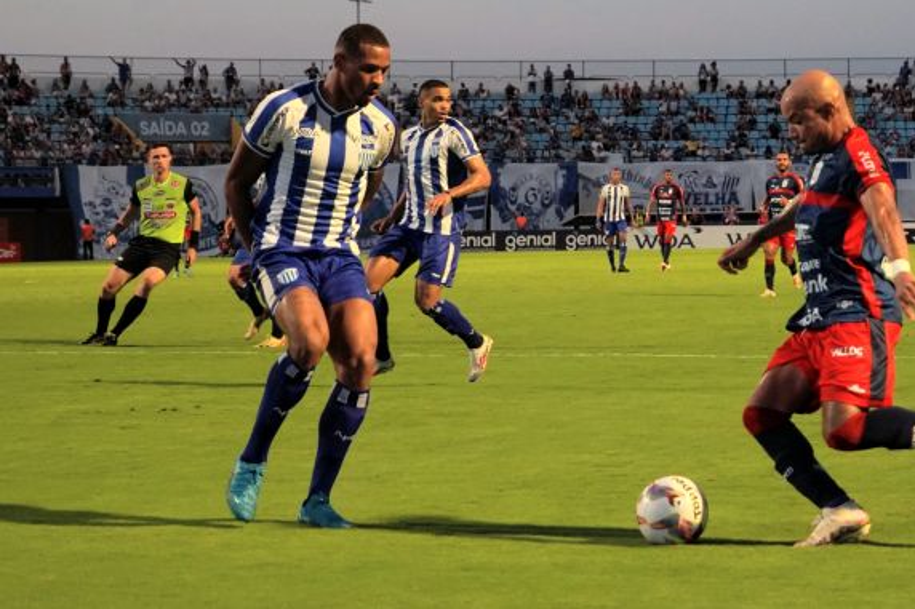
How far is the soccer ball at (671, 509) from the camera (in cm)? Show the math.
Edges: (635, 509), (707, 509)
True span ≈ 31.3 cm
Apparent span = 707 - 635 = 72 px
Focal length ≈ 1740 px
Distance = focal length · true span / apparent span = 1740 · 31.3 / 72 = 756.4 cm
